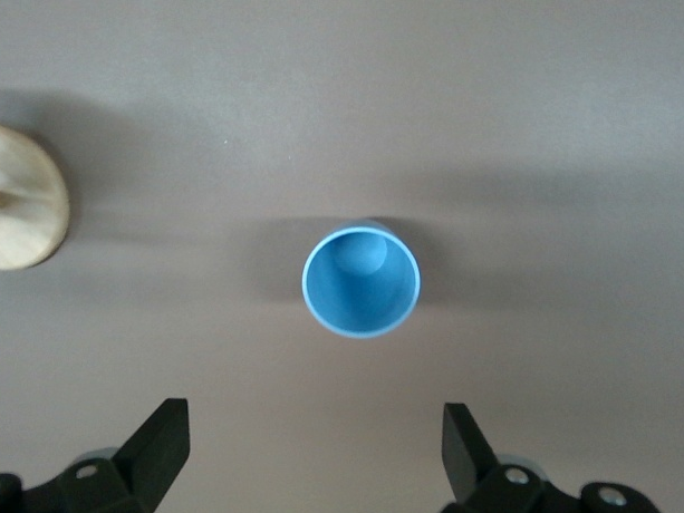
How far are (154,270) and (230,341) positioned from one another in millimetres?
98

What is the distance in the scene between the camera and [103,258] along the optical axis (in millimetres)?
401

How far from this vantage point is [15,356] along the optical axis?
43.0 centimetres

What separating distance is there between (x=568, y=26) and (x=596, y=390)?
33.1 cm

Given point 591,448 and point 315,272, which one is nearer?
point 315,272

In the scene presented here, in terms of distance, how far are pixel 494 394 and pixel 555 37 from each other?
1.052 feet

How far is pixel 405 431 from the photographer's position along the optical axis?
43.6 cm

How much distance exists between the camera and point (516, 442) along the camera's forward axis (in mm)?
434

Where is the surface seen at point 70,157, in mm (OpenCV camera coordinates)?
(-238, -87, 379)

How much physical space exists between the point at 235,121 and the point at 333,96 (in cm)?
8.4

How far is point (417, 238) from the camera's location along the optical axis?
387 millimetres

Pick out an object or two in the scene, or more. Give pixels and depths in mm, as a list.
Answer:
- cup (363, 281): 393 mm

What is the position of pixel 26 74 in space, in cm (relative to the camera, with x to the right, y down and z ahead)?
(-26.5, -15.3, 36.3)

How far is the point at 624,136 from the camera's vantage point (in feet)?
1.178

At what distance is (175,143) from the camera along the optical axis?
0.373 metres

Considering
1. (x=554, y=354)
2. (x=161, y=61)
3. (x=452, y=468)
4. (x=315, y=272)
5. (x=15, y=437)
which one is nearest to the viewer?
(x=452, y=468)

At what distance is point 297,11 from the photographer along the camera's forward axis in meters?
0.344

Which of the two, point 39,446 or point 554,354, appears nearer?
point 554,354
